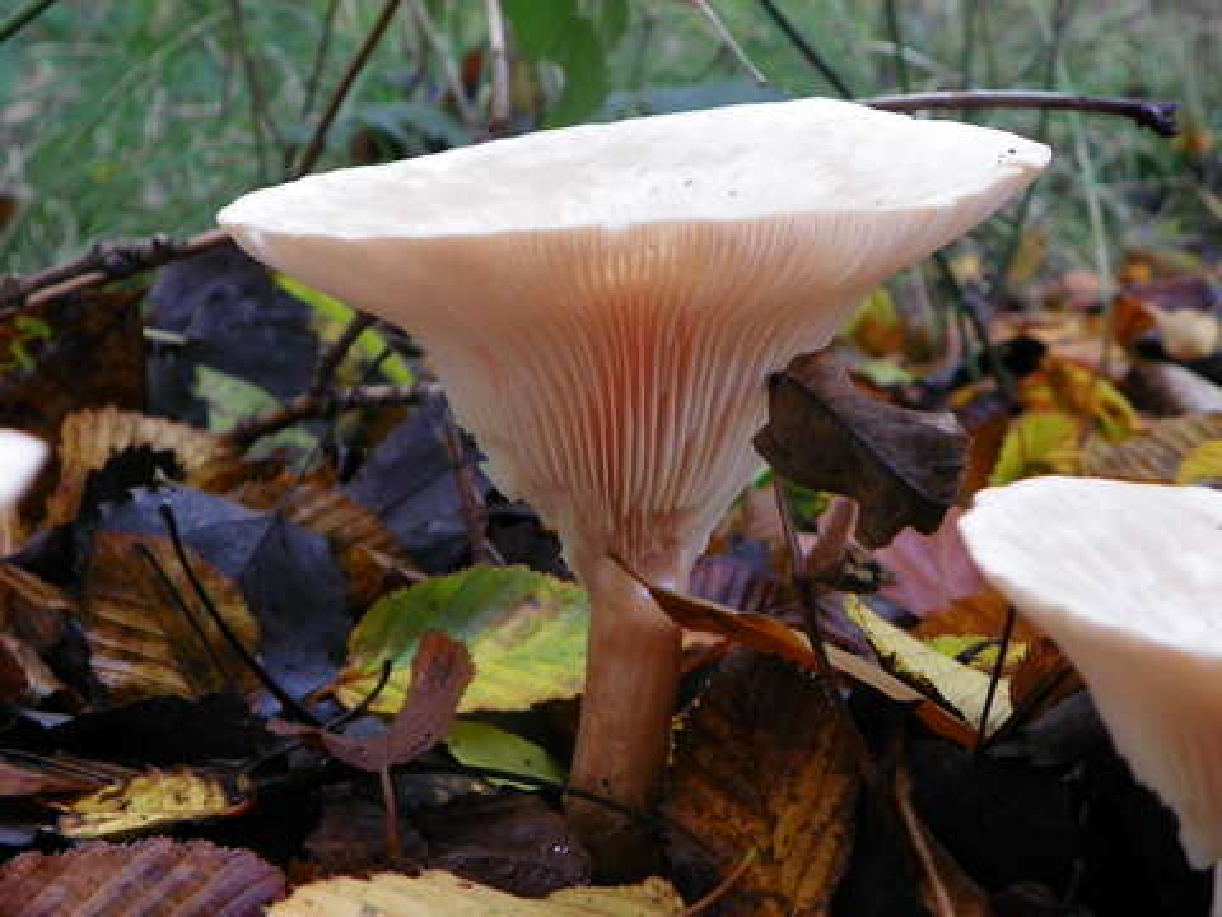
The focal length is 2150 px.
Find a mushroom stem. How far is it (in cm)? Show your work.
Location: (622, 717)
Opposite edges: (614, 880), (630, 576)
Size in the image = sqrt((630 - 614)^2 + (880 - 576)^2) = 304 px
Real size ≈ 4.8 cm
Depth = focal length * real size / size in the image = 2150 * 4.8 / 304 = 33.9 cm
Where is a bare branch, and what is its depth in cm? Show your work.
Location: (1037, 100)
Opposite edges: (856, 100), (1177, 110)
Size in the image = sqrt((1177 - 856)^2 + (110 - 100)^2) = 321 px
Real size ≈ 5.5 cm
Depth = focal length * real size / size in the image = 2150 * 5.5 / 321 = 36.8 cm
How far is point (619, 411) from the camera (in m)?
0.330
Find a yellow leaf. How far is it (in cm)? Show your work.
Location: (490, 627)
Opposite edges: (350, 650), (586, 630)
Size in the image = sqrt((586 - 350)^2 + (650 - 630)^2) = 237 px
Real size ≈ 4.2 cm
Depth = focal length * real size / size in the image = 2150 * 4.2 / 237 = 38.1 cm
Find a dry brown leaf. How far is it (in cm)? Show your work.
Location: (775, 640)
Opposite edges: (642, 584), (922, 696)
Size in the image = sqrt((922 - 642)^2 + (696 - 584)^2) = 302 px
Real size ≈ 4.5 cm
Depth = focal length * real size / size in the image = 2150 * 4.5 / 302 = 32.0 cm
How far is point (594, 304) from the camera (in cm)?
30.1
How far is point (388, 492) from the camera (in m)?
0.479
